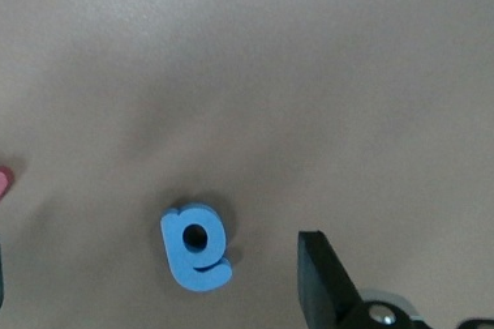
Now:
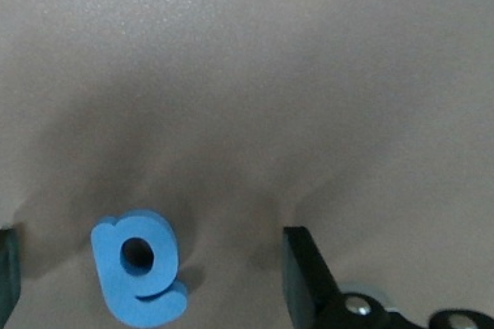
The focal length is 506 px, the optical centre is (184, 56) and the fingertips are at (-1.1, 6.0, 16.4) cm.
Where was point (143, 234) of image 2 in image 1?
[200, 221]
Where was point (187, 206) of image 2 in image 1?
[231, 200]
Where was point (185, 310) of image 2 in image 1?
[231, 278]
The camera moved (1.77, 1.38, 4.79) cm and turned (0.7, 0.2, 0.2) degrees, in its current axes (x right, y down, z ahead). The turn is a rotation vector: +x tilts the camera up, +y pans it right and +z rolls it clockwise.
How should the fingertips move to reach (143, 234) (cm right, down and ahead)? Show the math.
Same point in image 1: (200, 221)
Lens distortion: small
Corrected for the turn = (200, 221) rotated by (-0.7, -0.2, -0.2) degrees = (199, 228)
Parallax in x = 199 - 143 = 56 px
Pixels from centre = 199 - 184 = 15 px
Depth = (focal length · move right - pixels from centre · move ahead) / parallax = (506 · 1.77 - 15 · 4.79) / 56 = (895.62 - 71.85) / 56 = 823.77 / 56 = 14.7 cm
Right of the camera = (x - centre x) · depth / focal length = (143 - 184) · 14.7 / 506 = -1.2 cm
Down from the camera = (y - centre y) · depth / focal length = (234 - 56) · 14.7 / 506 = 5.2 cm
From the fingertips = (right, down, depth) - fingertips = (-1.2, 5.2, 14.7) - (-1.1, 6.0, 16.4) = (-0.1, -0.8, -1.7) cm
Between the fingers? yes
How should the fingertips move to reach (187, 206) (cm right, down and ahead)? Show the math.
Same point in image 1: (231, 200)
Lens distortion: small
Corrected for the turn = (231, 200) rotated by (-0.7, -0.2, -0.2) degrees = (230, 206)
Parallax in x = 230 - 187 = 43 px
Pixels from centre = 230 - 184 = 46 px
Depth = (focal length · move right - pixels from centre · move ahead) / parallax = (506 · 1.77 - 46 · 4.79) / 43 = (895.62 - 220.34) / 43 = 675.28 / 43 = 15.7 cm
Right of the camera = (x - centre x) · depth / focal length = (187 - 184) · 15.7 / 506 = 0.1 cm
Down from the camera = (y - centre y) · depth / focal length = (206 - 56) · 15.7 / 506 = 4.7 cm
From the fingertips = (right, down, depth) - fingertips = (0.1, 4.7, 15.7) - (-1.1, 6.0, 16.4) = (1.2, -1.3, -0.7) cm
Between the fingers? maybe
